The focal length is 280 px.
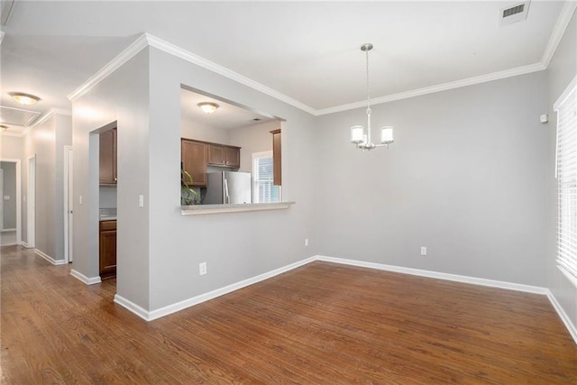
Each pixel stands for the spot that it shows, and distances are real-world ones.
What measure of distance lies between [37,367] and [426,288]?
3897 millimetres

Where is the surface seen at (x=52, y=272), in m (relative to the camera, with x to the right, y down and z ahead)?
(-3.72, 1.27, 4.36)

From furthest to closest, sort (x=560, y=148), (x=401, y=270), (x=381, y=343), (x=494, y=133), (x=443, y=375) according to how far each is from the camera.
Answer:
(x=401, y=270) > (x=494, y=133) > (x=560, y=148) > (x=381, y=343) > (x=443, y=375)

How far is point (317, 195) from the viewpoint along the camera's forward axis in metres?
5.18

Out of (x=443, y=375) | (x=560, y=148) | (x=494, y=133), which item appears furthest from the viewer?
(x=494, y=133)

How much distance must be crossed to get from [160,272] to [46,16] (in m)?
2.46

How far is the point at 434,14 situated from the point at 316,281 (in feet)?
10.8

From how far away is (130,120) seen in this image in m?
2.96

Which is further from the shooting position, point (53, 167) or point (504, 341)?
point (53, 167)

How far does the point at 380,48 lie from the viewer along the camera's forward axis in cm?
295

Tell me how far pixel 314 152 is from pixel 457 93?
2.38 metres

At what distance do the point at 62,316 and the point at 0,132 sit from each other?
5888 mm

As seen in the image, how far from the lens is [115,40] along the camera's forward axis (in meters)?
2.72

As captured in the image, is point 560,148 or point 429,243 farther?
point 429,243

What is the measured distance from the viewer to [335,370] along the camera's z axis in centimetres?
192

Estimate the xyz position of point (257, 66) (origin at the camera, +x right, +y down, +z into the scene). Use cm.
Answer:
(-38, -153, 335)

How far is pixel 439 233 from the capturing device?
13.0ft

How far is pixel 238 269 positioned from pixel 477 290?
3.02 m

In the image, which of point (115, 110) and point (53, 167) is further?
point (53, 167)

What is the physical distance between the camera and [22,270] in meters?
4.51

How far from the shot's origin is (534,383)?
1.77 m

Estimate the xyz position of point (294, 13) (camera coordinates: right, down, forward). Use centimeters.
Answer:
(5, -153, 236)

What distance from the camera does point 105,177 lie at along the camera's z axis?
458cm
